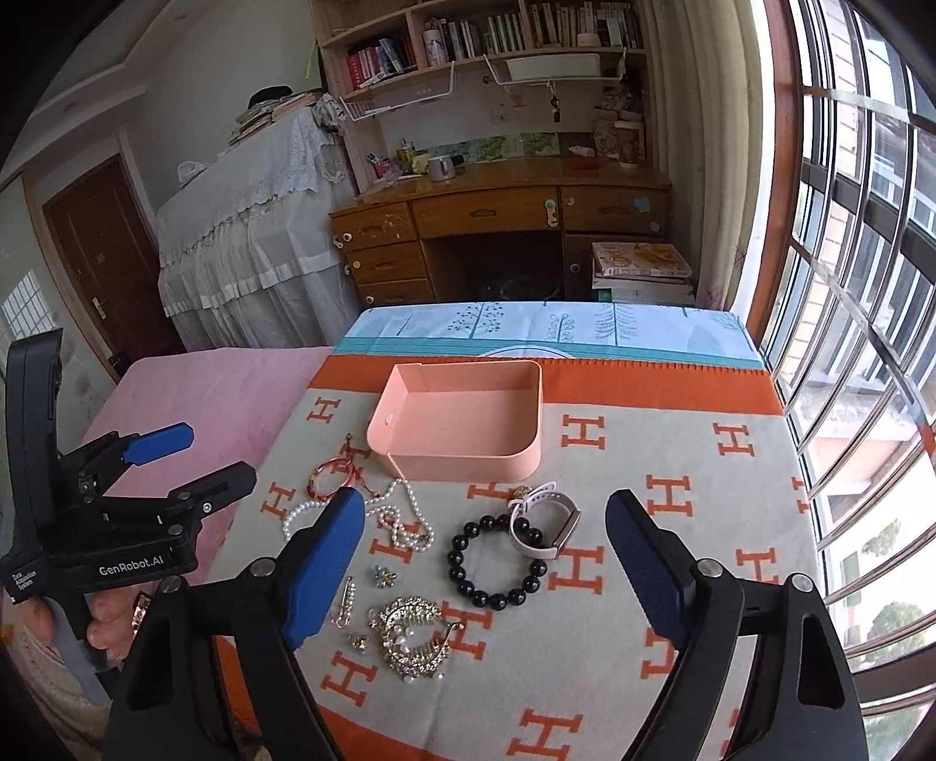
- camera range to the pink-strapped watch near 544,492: 32 centimeters
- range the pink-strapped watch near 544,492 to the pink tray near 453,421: 15 centimeters
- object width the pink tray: 19 centimeters
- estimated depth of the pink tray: 42 centimeters
